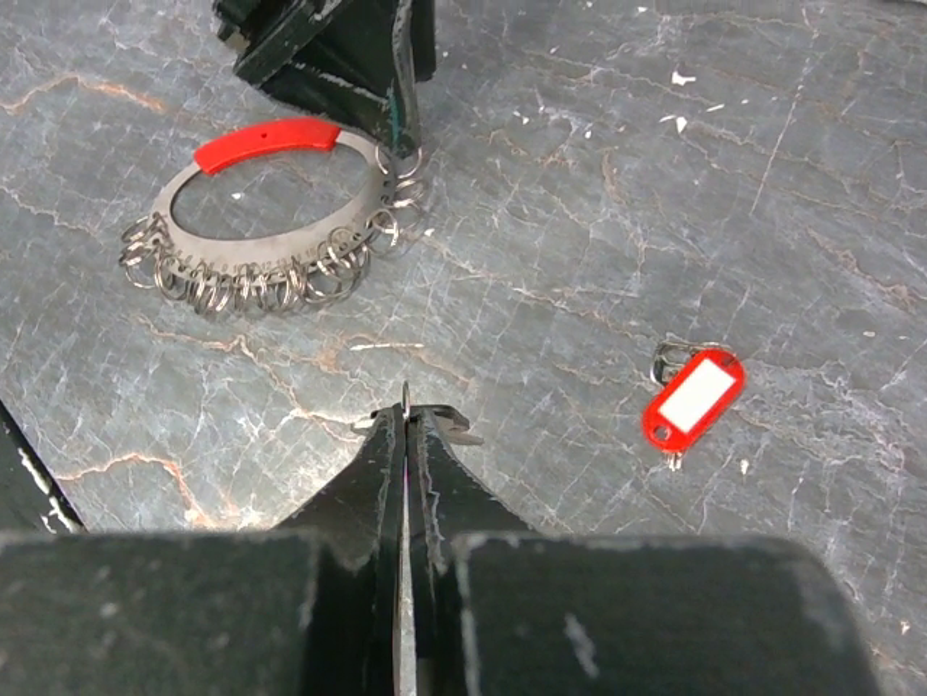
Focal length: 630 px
So how long's the red-headed key located at (704,387) (cm)? Format: JSON
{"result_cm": 4.9}
How wide must the gripper open to fit around the red-headed key located at (704,387) (cm)? Format: JSON
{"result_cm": 2.2}
Looking at this photo, what's the depth of the red-headed key located at (704,387) (cm)? Format: JSON
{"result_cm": 25.1}
